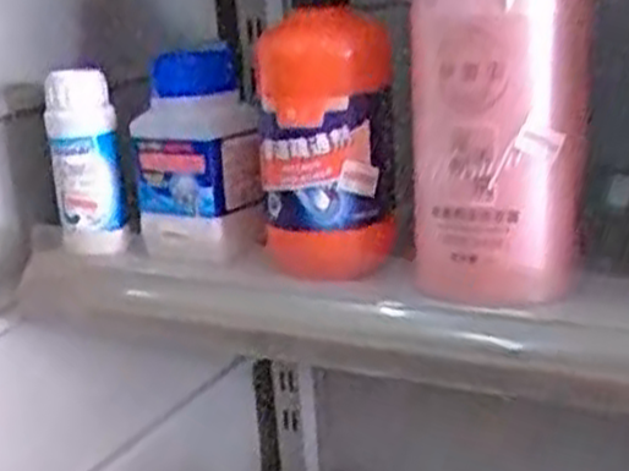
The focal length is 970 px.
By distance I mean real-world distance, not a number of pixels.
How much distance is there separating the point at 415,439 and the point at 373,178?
1.403 ft

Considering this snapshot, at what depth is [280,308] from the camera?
52.2 centimetres

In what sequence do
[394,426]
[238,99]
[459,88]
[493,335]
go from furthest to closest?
[394,426]
[238,99]
[493,335]
[459,88]

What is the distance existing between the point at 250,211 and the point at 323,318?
0.238ft

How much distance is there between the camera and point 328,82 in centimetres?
50.0

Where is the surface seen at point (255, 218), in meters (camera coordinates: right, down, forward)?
(-0.032, -0.009, 0.528)

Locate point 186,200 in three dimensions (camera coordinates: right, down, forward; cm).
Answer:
(-7.3, -2.0, 55.4)

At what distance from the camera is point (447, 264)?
47.1cm

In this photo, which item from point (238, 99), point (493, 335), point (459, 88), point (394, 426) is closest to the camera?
point (459, 88)

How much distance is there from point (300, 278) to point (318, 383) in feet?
1.207

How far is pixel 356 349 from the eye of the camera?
49.7cm

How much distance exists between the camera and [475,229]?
45.6cm

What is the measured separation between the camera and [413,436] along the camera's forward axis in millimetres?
860

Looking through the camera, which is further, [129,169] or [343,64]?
[129,169]

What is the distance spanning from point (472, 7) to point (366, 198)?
0.354 feet

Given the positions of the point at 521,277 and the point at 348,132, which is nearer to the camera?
the point at 521,277

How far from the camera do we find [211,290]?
55.3 centimetres

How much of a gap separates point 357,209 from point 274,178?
0.048 meters

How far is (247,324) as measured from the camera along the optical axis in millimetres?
535

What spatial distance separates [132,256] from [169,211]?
0.042 meters

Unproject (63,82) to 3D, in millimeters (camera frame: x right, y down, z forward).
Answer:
(-146, -89, 571)

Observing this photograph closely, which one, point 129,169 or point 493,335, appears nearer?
point 493,335

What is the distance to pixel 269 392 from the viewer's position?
893mm
